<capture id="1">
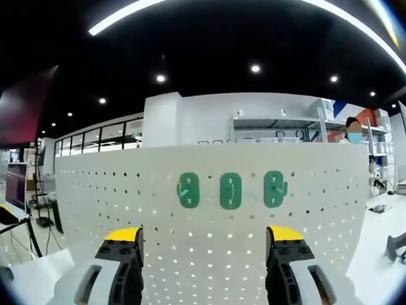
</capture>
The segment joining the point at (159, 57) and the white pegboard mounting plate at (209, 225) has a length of 287.5 centimeters.
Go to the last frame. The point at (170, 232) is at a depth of 17.8 centimeters.
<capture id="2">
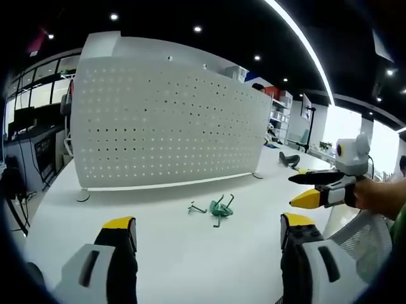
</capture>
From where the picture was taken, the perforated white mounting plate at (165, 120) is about 33.9 centimeters away.
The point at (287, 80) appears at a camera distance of 353.3 centimeters.
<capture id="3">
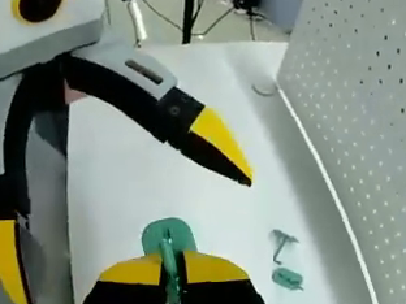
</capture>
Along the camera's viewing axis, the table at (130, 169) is 42.0 centimeters out.
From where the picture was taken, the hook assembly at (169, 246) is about 12.0 centimeters away.
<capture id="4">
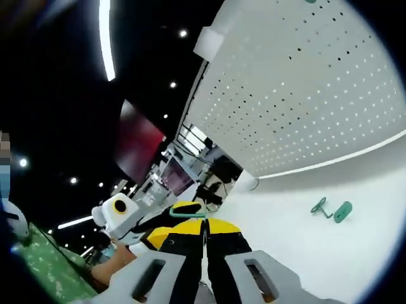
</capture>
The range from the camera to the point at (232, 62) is 22.0 centimeters.
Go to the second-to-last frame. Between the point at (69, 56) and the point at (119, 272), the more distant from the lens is the point at (69, 56).
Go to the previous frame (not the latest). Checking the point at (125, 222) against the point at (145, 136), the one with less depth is the point at (125, 222).
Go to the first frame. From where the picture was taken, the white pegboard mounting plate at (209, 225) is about 16.9 centimeters away.
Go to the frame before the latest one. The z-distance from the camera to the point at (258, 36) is 203.4 centimeters.
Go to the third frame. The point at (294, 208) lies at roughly 41.9 centimeters from the camera.
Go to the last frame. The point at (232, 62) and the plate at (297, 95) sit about 14.5 centimeters from each other.
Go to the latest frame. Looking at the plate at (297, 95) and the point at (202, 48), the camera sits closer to the plate at (297, 95).
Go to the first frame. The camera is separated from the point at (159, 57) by 223.1 centimeters.
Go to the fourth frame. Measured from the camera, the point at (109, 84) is 182.6 centimeters away.
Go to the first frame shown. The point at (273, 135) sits 248.6 centimeters from the camera.
